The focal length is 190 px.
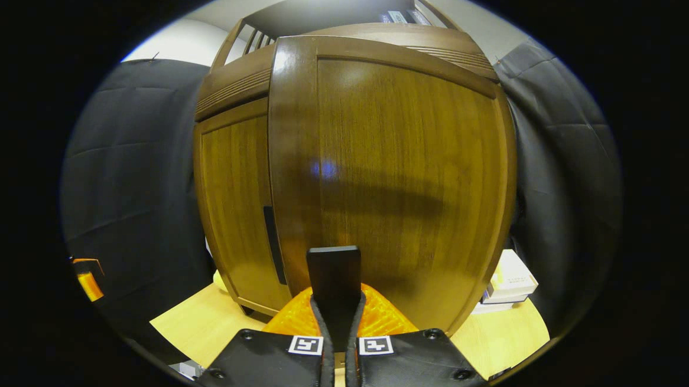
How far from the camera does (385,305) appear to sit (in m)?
0.091

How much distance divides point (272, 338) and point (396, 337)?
5.3cm

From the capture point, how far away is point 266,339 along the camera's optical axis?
0.052 m

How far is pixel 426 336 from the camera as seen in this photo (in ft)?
0.175

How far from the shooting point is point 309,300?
0.323 ft

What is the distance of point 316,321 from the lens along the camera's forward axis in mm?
76

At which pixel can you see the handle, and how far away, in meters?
(334, 268), 0.101 meters

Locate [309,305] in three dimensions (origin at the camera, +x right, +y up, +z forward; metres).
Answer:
(-0.020, -0.075, 0.093)

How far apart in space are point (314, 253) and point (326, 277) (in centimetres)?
1.9

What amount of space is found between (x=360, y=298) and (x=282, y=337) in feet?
0.195

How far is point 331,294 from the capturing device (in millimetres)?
100

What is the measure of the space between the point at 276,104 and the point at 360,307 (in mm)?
152

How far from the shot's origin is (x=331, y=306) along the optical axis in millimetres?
93

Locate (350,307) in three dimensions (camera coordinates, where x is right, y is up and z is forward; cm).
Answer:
(0.4, -7.5, 9.2)

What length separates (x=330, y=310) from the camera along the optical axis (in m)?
0.089
